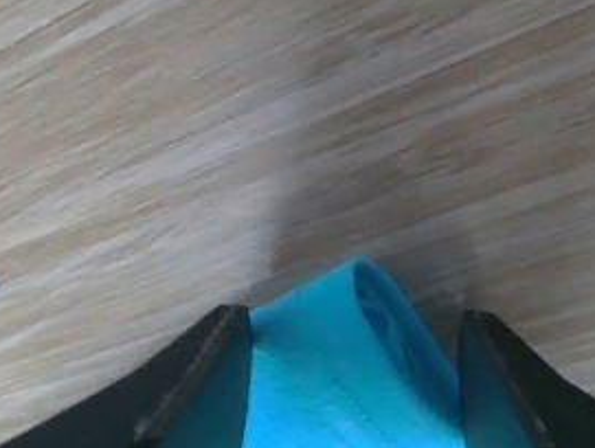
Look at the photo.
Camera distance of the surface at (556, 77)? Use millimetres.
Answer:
about 128 mm
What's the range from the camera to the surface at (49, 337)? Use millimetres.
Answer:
about 185 mm
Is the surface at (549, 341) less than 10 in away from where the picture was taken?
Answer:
yes
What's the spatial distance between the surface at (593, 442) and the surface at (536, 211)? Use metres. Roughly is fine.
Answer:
about 0.06 m
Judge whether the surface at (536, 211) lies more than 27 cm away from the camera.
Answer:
no
